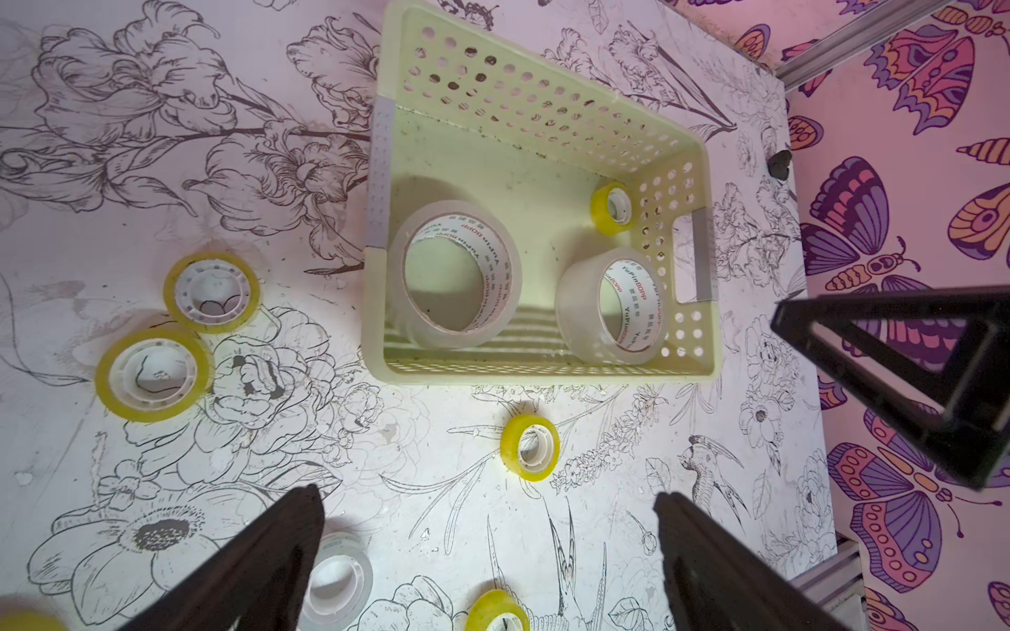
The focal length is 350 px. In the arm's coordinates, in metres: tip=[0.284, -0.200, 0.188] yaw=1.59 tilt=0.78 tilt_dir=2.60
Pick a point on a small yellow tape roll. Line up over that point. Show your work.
Small yellow tape roll: pixel (531, 463)
Where the gripper would land: (368, 425)
Gap right in the picture ≈ 0.130 m
Gap up in the picture ≈ -0.036 m
Picture right, in the arm's axes = (cos(yaw), sin(yaw)) = (cos(1.59), sin(1.59)) = (-0.019, 1.000)
Picture up, in the arm's axes = (-sin(yaw), cos(yaw)) = (-1.000, -0.019)
Move = gap right × picture right + gap up × picture up = 0.130 × (-0.019, 1.000) + (-0.036) × (-1.000, -0.019) = (0.034, 0.131) m
Goal = tip + move = (0.284, -0.200) + (0.034, 0.131) = (0.318, -0.069) m
Length of the move = √(0.034² + 0.131²) = 0.135 m
Lined up to begin with (within 0.02 m)? 0.135 ≥ 0.02, so no
